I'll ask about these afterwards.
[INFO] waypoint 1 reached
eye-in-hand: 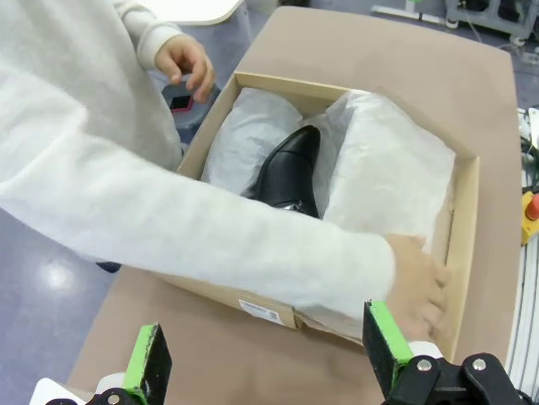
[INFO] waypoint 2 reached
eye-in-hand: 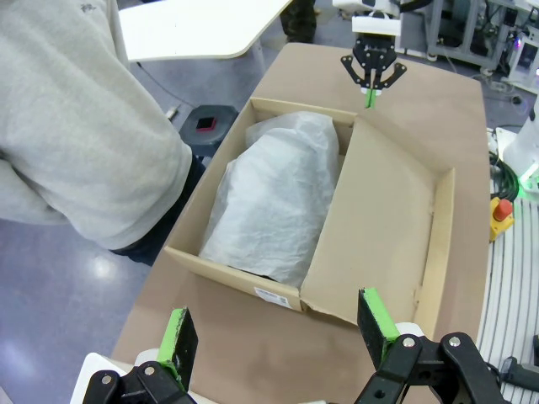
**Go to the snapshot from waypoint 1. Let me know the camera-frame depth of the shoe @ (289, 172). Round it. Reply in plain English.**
The shoe @ (289, 172) sits about 49 centimeters away.

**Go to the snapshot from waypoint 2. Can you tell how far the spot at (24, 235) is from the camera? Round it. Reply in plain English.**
192 centimeters, roughly.

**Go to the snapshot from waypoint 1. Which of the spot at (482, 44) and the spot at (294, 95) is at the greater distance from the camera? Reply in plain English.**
The spot at (482, 44) is the more distant one.

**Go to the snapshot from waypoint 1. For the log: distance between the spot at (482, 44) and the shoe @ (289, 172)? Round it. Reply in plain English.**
Best guess: 63 centimeters.

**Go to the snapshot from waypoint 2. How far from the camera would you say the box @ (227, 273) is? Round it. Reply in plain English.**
40 centimeters.

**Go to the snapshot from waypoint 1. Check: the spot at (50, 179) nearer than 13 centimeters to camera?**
no

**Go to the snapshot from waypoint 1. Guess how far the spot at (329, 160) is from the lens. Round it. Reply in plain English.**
About 52 centimeters from the camera.

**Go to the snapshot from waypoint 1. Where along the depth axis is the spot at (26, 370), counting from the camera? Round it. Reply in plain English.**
142 centimeters, roughly.

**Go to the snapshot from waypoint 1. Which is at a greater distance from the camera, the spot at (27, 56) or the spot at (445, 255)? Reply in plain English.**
Probably the spot at (445, 255).

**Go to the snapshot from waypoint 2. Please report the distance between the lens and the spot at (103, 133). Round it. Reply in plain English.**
47 centimeters from the camera.

